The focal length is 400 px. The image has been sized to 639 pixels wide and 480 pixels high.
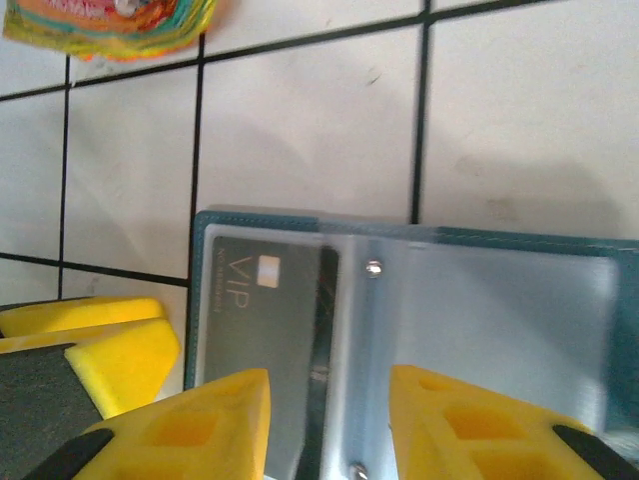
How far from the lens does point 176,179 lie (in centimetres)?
18.2

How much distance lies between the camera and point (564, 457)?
0.055m

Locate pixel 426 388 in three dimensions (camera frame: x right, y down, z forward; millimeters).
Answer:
(22, 29, 78)

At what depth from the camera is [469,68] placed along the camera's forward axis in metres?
0.125

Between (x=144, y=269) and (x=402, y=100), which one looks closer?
(x=402, y=100)

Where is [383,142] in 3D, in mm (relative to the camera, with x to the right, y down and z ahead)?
(23, -35, 137)

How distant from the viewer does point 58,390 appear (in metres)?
0.110

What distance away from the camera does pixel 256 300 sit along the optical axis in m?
0.148

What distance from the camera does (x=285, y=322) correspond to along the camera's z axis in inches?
5.64

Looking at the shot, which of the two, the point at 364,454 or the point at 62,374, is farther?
the point at 364,454

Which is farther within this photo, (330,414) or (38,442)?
(330,414)

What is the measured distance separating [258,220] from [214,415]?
3.66 inches

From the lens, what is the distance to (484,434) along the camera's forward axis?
0.072 meters

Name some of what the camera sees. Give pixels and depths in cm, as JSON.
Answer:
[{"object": "dark card marked VIP", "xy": [262, 330], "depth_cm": 14.8}]

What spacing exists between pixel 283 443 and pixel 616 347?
0.112 m

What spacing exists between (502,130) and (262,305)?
100 millimetres

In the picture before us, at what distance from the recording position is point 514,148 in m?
0.119
